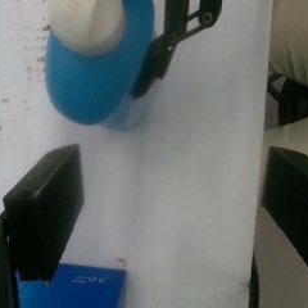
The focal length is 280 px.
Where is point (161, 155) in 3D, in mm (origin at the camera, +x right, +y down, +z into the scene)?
(7, 2, 307)

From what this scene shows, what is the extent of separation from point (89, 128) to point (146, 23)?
184 millimetres

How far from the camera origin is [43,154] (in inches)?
12.16

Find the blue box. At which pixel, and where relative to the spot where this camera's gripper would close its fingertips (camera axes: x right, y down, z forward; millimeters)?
(85, 286), offset (-76, 128, 165)

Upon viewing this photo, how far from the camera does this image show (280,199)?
97 millimetres

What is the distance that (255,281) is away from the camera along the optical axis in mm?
309

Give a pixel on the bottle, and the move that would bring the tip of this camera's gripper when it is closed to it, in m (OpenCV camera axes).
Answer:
(94, 77), offset (-0.036, -0.044, 0.023)

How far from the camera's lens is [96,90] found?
141mm

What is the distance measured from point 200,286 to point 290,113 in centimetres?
40.6

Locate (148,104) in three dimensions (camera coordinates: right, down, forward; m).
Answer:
(-0.007, -0.054, 0.301)

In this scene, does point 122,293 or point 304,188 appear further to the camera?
point 122,293

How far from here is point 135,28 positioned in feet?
0.446

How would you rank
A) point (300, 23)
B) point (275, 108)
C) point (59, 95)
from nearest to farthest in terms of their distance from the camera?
point (59, 95), point (300, 23), point (275, 108)

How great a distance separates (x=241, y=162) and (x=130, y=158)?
0.400 feet

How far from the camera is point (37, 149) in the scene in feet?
1.013

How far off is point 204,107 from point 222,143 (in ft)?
0.143

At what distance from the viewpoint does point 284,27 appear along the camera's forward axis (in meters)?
0.432

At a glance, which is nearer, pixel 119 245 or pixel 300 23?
pixel 119 245

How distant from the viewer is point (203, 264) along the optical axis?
1.032ft
